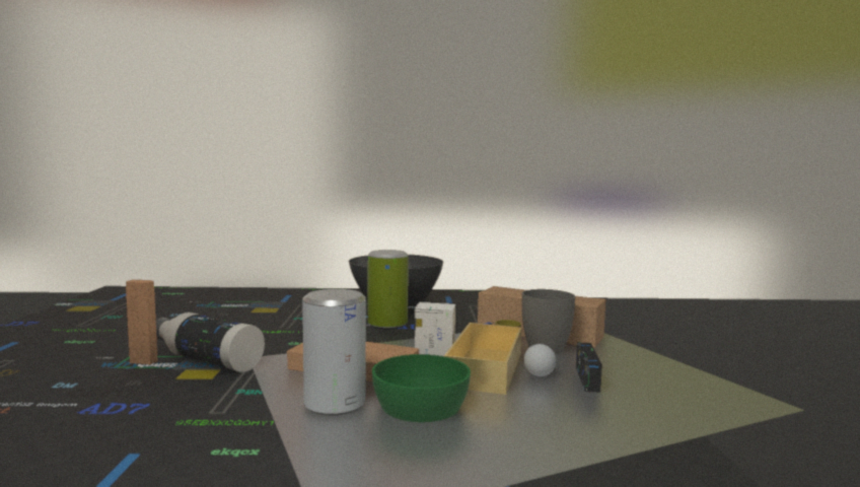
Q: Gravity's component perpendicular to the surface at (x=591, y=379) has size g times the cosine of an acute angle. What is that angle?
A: roughly 90°
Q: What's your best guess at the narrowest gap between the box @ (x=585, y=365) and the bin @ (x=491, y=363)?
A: roughly 7.6cm
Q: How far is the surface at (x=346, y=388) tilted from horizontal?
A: roughly 90°
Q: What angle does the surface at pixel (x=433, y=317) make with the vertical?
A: roughly 0°
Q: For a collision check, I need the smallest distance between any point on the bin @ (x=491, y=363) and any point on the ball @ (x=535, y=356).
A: roughly 1.2cm
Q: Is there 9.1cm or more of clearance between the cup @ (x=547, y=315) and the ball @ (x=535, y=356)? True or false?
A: false
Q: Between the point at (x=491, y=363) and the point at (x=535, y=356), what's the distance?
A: roughly 7.4cm
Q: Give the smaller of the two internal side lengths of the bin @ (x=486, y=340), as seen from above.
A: roughly 6.9cm
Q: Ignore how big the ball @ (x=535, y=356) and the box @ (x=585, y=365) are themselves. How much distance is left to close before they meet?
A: roughly 3.0cm
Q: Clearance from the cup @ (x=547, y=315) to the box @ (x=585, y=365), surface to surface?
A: roughly 4.5cm
